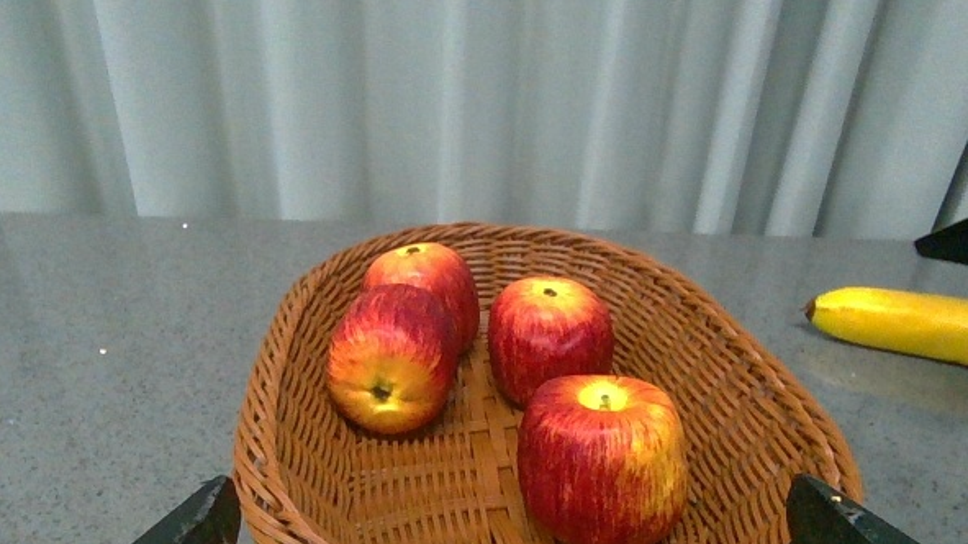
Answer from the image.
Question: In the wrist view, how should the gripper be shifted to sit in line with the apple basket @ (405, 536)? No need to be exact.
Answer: Left by 2 cm and down by 14 cm

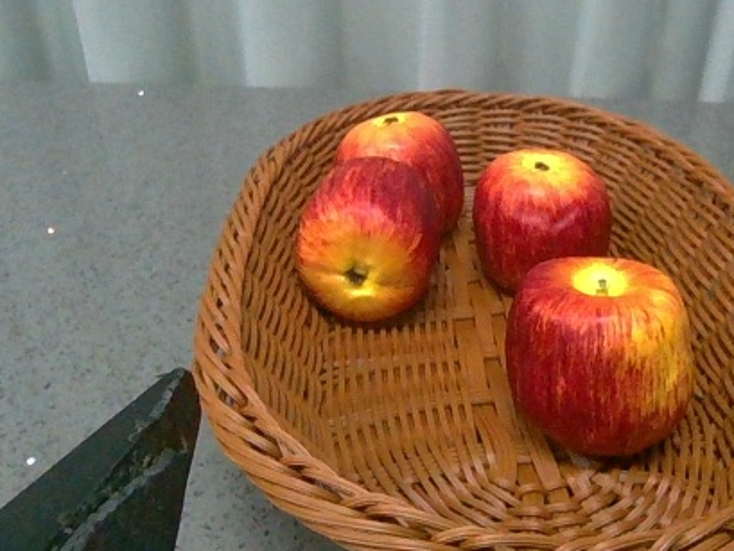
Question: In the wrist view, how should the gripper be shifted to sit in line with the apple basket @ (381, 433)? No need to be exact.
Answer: Left by 2 cm and down by 14 cm

